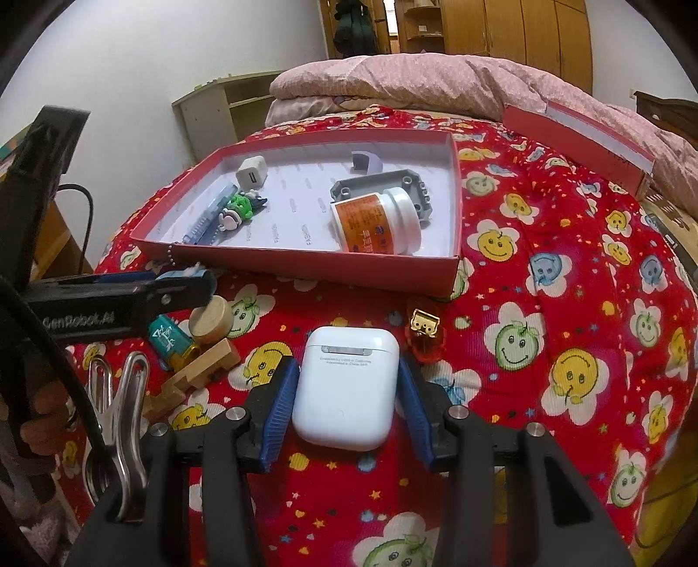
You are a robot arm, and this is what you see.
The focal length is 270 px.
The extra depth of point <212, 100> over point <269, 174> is 73.7 centimeters.
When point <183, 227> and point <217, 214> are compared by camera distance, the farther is point <183, 227>.
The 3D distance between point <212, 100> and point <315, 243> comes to 145.3 centimeters.
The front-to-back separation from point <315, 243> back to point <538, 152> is 6.5 centimeters.
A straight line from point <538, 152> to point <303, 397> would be 37.6 centimeters long.
